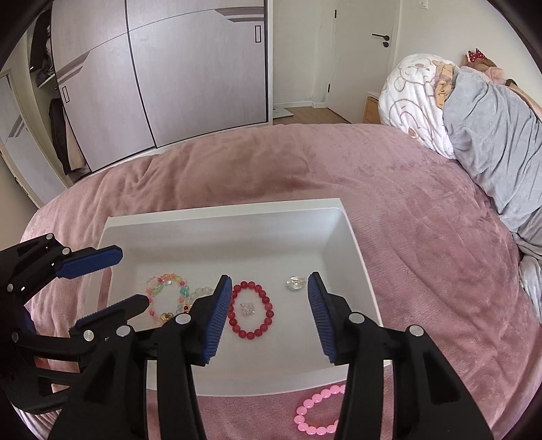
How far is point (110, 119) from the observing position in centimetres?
104.4

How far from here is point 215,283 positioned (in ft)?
0.880

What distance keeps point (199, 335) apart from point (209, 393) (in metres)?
0.093

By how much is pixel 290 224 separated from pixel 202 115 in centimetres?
146.9

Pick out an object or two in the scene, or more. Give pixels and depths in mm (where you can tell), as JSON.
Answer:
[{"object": "pink bedspread", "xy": [305, 162], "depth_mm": 406}, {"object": "cream bead bracelet", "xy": [203, 291]}, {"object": "red bead bracelet", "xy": [252, 286]}, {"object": "pink bracelet", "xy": [301, 411]}, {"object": "multicoloured bracelet", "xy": [166, 279]}, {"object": "white tray", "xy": [224, 208], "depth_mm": 217}]

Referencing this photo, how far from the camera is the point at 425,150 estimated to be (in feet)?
1.720

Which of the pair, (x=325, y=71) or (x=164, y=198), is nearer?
(x=164, y=198)

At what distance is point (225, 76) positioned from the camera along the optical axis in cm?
116.2

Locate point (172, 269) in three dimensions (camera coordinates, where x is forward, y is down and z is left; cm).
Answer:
(27.4, 6.5, 14.3)

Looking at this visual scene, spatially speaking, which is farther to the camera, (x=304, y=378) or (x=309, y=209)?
(x=309, y=209)

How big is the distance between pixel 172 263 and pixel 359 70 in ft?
6.864

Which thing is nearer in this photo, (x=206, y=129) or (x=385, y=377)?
(x=385, y=377)

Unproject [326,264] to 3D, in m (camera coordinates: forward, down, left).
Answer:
(0.278, 0.055, -0.076)

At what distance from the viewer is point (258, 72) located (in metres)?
1.214

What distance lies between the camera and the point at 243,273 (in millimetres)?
278

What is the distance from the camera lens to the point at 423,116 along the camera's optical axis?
0.479 m

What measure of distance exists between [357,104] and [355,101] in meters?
0.040

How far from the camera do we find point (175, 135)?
1.366 metres
